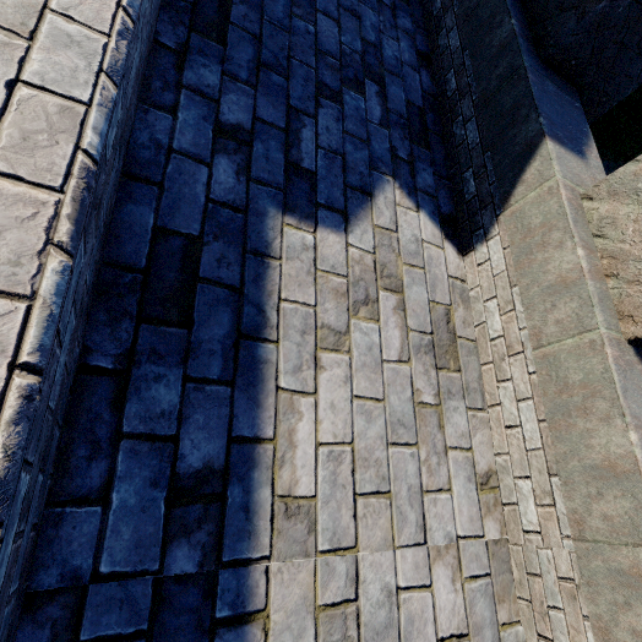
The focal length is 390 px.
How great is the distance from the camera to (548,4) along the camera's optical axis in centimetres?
392

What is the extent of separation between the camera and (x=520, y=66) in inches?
147

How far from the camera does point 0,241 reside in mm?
1161

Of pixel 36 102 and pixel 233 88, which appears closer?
pixel 36 102

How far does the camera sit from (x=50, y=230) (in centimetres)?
123

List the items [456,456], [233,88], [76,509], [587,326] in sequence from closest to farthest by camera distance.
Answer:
1. [76,509]
2. [587,326]
3. [456,456]
4. [233,88]

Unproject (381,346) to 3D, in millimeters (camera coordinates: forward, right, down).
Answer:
(3001, 475, 200)

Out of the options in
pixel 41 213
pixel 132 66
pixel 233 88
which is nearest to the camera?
pixel 41 213

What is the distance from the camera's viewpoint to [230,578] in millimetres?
1970

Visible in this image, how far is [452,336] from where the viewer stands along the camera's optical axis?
345cm

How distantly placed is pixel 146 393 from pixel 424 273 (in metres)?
2.49

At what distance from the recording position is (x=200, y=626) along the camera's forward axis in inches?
73.3

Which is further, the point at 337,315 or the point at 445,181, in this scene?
the point at 445,181

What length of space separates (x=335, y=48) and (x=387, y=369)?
340 cm

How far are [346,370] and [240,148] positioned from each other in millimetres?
1865

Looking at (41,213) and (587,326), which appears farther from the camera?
(587,326)

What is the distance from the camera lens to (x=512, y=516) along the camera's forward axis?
290cm

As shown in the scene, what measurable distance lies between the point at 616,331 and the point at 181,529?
3058 mm

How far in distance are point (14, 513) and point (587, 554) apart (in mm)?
3027

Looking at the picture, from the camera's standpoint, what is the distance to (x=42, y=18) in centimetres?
149

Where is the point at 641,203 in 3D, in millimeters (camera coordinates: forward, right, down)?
(2780, 2331, -844)

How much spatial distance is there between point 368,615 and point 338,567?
0.33m

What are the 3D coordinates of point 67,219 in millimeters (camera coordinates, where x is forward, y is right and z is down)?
(1284, -790, -314)
